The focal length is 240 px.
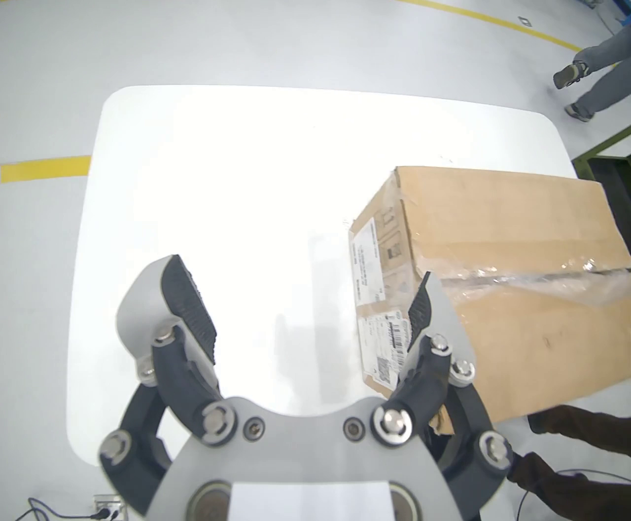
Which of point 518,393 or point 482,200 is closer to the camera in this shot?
point 518,393

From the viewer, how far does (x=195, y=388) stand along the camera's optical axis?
2.51 inches

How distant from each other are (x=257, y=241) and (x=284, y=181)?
0.369 ft

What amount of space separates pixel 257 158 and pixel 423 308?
14.79 inches

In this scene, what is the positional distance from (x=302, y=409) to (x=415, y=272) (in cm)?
24.5

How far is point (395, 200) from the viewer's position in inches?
9.07

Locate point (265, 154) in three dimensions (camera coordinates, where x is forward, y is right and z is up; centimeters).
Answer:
(39.8, -7.0, 18.4)

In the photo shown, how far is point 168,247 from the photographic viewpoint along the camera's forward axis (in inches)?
13.40

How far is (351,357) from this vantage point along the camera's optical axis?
344 millimetres

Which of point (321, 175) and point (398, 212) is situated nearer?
point (398, 212)

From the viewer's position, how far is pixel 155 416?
0.258ft

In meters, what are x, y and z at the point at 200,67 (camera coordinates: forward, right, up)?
(0.475, -0.226, 0.413)

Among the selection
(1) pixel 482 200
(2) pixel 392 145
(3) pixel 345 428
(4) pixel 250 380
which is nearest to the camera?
(3) pixel 345 428

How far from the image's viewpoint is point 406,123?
0.458 meters

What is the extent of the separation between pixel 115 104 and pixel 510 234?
612 mm

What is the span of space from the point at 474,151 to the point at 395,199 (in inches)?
15.28

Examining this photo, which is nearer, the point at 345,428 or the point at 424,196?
the point at 345,428

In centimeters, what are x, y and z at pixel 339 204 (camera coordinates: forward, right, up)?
(39.7, 5.5, 9.7)

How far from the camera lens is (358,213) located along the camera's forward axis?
39.9 centimetres

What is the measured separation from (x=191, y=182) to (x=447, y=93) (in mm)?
654

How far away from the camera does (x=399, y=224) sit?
0.226m

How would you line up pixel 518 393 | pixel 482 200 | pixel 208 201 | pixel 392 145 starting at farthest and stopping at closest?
pixel 392 145
pixel 208 201
pixel 482 200
pixel 518 393

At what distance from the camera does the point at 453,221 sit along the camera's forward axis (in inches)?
8.77
